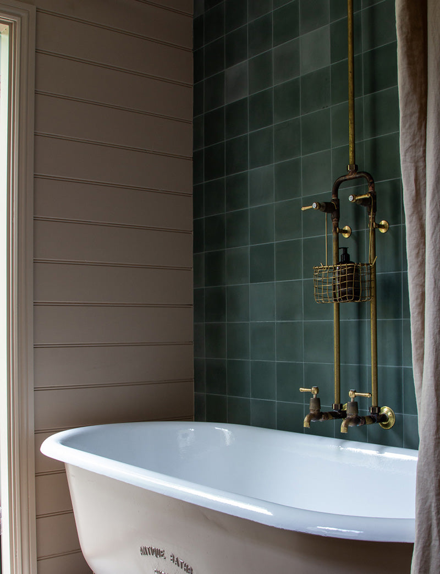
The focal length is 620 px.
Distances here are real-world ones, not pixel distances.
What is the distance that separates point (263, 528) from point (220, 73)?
2.23m

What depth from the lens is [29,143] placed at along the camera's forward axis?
8.44 feet

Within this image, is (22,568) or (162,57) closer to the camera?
(22,568)

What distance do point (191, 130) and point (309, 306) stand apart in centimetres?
120

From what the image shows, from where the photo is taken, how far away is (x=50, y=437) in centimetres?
221

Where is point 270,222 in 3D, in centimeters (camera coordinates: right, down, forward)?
(22, -28, 262)

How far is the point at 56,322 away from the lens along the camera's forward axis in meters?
2.61

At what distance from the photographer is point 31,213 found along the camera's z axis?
2.56 meters

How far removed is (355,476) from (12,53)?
213 centimetres

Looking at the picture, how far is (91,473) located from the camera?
1.98 metres

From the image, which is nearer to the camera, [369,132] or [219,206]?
[369,132]

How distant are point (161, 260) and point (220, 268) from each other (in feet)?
0.94

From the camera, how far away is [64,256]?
2648 mm

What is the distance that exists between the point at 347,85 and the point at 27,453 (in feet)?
6.25

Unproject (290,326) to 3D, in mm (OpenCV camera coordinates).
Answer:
(287, 158, 2504)

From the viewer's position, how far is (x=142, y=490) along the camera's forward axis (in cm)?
173

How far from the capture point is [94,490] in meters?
1.98

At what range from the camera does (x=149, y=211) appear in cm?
291

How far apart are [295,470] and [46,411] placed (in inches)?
42.0

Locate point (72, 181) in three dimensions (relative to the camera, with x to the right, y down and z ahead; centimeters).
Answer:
(-64, -46, 270)
